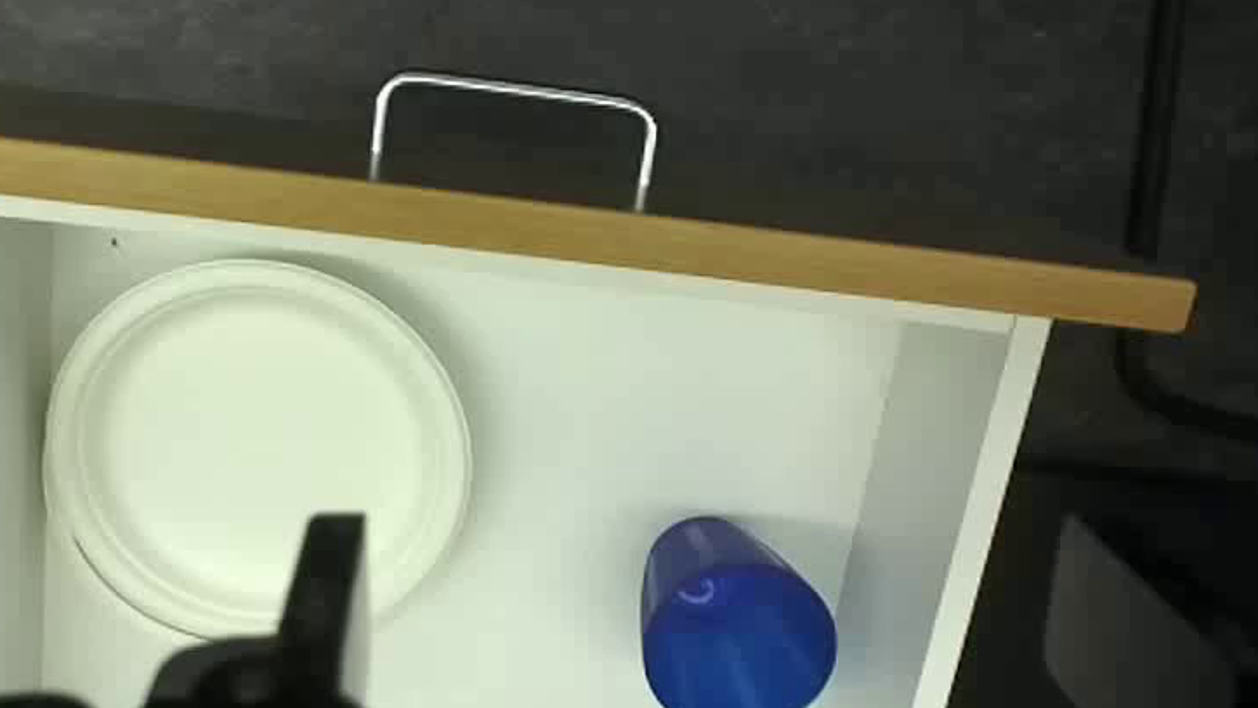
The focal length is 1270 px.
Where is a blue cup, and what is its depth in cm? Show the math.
Location: (738, 625)
Endpoints: (657, 696), (787, 566)
Span in the image = √((787 − 657)² + (696 − 566)²) = 184 px
Physical span ≈ 7.5 cm
Depth = focal length × physical span / span in the image = 1270 × 7.5 / 184 = 51.8 cm
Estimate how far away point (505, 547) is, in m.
0.577
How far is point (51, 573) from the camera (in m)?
0.572
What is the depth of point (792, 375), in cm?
55.2
